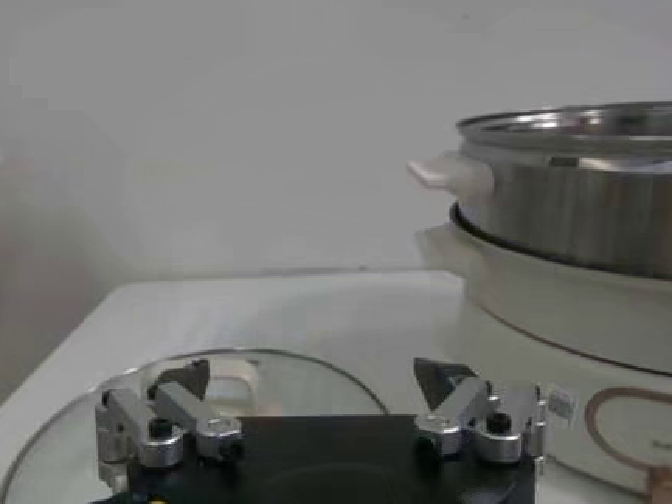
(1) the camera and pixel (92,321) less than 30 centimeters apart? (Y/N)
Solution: N
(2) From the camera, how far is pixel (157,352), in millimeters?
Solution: 526 millimeters
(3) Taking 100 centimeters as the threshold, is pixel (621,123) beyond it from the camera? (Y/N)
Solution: N
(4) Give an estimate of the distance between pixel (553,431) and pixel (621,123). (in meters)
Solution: 0.307 meters
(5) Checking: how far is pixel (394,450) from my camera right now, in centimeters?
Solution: 16.0 centimeters
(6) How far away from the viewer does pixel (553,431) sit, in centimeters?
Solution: 34.1 centimeters
